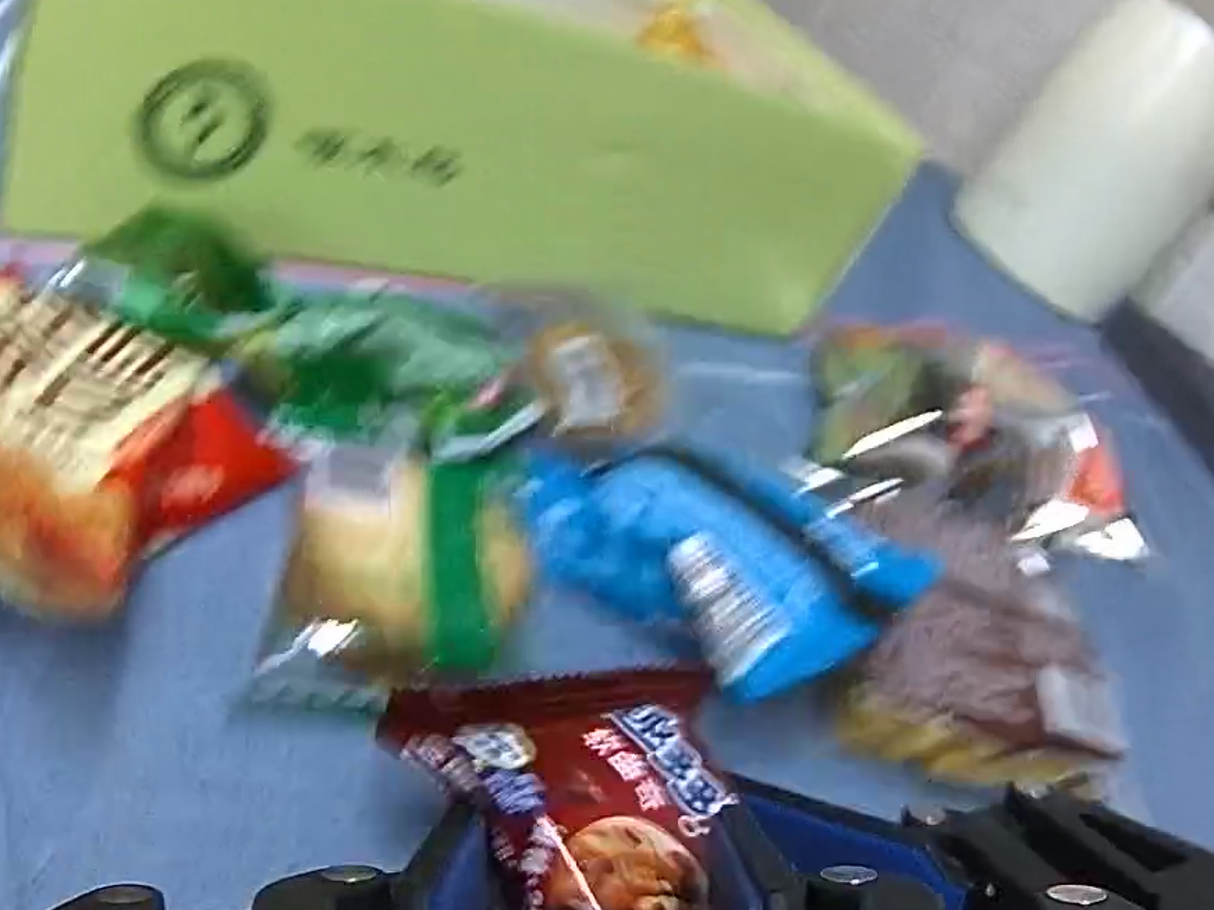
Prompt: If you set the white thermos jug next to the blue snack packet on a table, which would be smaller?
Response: The blue snack packet

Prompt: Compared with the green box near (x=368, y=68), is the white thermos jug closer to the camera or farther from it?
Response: Farther

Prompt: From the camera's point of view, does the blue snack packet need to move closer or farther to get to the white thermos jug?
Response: Farther

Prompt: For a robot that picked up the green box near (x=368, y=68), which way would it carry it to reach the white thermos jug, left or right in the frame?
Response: Right

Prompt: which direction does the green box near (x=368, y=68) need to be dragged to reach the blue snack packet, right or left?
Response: Right

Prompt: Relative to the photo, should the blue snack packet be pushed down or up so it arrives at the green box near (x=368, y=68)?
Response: Up

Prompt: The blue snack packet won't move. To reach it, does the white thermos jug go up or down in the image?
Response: Down

